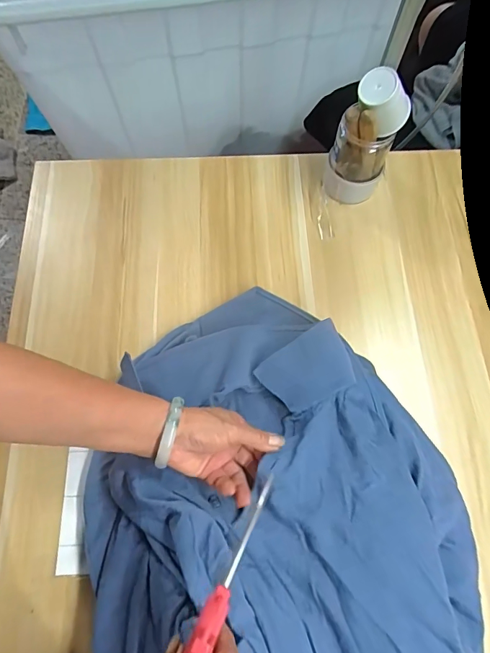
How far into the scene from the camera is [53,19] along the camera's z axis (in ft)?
2.271

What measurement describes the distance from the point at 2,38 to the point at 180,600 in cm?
89.6

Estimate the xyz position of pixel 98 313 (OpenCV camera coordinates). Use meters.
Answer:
(-0.203, -0.018, 0.569)

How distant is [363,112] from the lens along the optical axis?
1.603 ft

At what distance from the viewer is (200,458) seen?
418 mm

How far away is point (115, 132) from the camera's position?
0.984m

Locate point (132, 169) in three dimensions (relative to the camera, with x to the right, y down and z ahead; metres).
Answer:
(-0.168, -0.236, 0.616)

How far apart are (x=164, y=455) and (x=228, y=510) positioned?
0.102m

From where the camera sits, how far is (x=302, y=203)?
2.040 ft

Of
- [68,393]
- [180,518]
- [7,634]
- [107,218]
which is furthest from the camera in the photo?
[107,218]

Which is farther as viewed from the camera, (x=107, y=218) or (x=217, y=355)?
(x=107, y=218)

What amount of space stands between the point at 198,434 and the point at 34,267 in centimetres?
36.4

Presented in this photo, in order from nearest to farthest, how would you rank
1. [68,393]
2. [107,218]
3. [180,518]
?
[68,393], [180,518], [107,218]

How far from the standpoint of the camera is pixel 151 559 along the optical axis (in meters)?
0.417

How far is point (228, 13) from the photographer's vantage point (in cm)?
76.7

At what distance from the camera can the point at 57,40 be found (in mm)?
732

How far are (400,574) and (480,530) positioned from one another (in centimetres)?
15.9

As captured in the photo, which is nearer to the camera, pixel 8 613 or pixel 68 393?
pixel 68 393

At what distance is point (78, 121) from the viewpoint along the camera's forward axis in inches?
36.65

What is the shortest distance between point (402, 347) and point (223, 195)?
0.341 metres

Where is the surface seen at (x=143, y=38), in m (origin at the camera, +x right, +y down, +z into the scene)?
(-0.194, -0.548, 0.783)

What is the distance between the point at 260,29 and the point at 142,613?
3.229 feet
